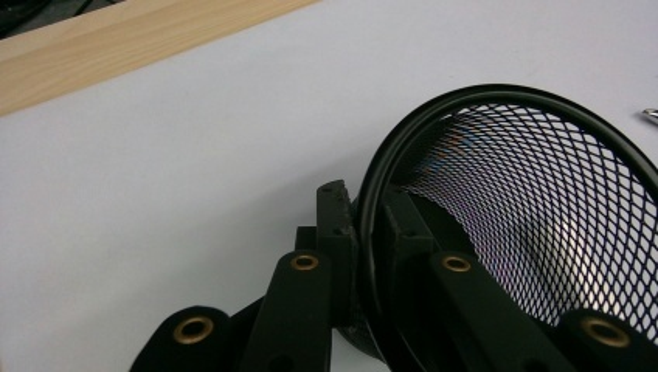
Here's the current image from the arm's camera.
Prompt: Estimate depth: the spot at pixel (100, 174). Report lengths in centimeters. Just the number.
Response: 21

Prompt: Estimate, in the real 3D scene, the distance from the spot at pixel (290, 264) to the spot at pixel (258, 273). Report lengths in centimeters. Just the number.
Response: 12

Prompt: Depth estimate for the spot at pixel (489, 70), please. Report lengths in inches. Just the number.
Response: 9

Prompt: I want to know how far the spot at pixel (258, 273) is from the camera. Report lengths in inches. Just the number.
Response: 7

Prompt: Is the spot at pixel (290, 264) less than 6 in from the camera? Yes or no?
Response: Yes

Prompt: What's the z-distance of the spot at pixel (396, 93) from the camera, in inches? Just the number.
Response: 9

